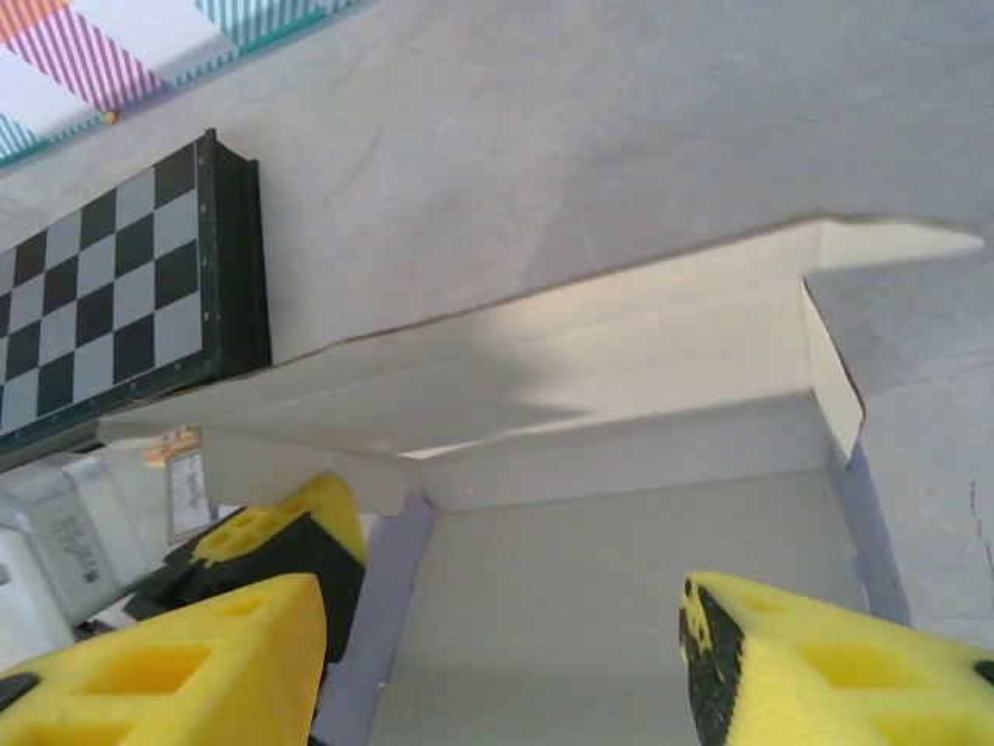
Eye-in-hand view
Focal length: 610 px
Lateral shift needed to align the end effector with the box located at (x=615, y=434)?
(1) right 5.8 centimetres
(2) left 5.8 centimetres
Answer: (1) right 5.8 centimetres
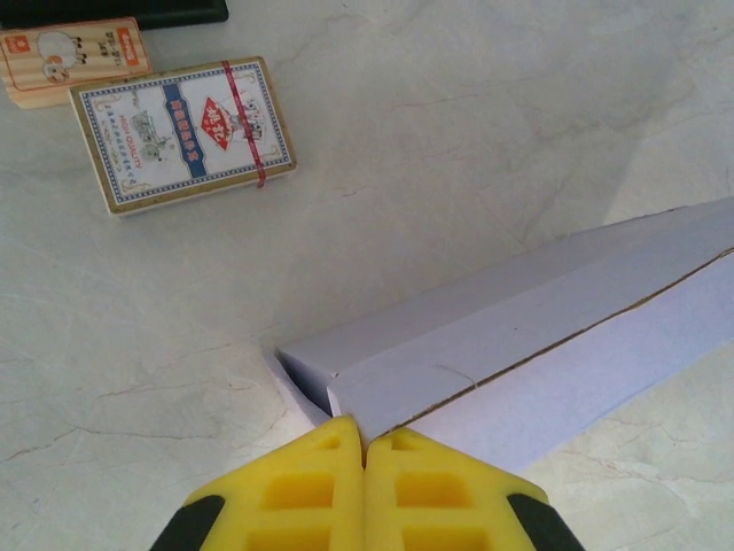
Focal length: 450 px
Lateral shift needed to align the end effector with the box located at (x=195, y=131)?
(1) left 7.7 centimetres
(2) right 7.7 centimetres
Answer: (1) left 7.7 centimetres
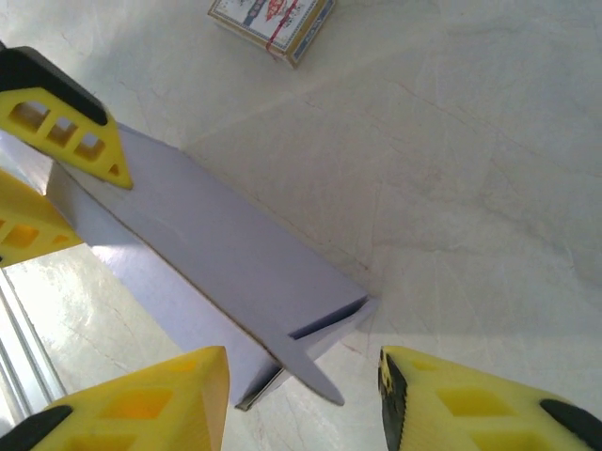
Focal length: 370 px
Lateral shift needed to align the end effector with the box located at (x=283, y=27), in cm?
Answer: Left 1.2 centimetres.
